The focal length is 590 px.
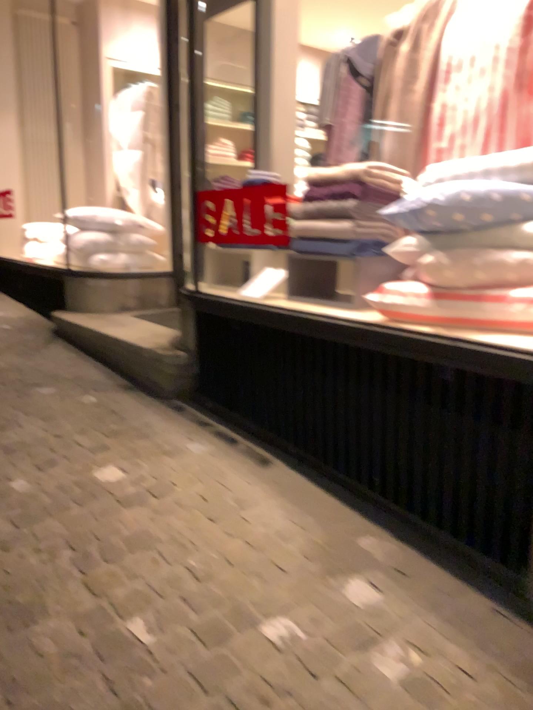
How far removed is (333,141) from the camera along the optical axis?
124 inches

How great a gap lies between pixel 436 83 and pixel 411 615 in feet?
6.93

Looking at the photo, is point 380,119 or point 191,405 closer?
point 380,119

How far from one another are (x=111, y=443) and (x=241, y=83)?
2788mm

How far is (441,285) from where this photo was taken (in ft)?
6.92

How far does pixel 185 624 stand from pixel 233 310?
4.95 ft

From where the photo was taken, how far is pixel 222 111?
4270 mm

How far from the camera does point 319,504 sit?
7.07 feet

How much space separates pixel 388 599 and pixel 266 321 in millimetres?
1297

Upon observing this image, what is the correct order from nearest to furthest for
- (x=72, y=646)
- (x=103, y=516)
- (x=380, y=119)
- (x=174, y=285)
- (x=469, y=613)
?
(x=72, y=646) < (x=469, y=613) < (x=103, y=516) < (x=380, y=119) < (x=174, y=285)

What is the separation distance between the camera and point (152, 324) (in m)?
3.78

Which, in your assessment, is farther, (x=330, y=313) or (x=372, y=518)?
(x=330, y=313)

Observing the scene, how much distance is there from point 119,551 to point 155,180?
326 cm

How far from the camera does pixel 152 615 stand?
5.18 feet

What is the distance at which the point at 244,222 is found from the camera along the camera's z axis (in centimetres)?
263

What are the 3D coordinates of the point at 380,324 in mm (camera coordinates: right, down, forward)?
(411, -81, 2127)

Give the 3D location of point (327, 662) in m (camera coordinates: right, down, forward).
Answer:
(0.15, 0.77, 1.45)

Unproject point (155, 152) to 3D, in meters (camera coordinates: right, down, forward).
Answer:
(-0.81, -1.44, 4.39)

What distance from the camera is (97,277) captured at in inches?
168

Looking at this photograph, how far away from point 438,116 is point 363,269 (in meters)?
0.73

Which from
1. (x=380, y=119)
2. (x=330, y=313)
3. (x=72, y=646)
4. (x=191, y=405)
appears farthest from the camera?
(x=191, y=405)

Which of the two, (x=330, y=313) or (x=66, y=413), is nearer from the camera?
(x=330, y=313)

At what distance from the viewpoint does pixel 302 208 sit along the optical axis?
8.13 ft
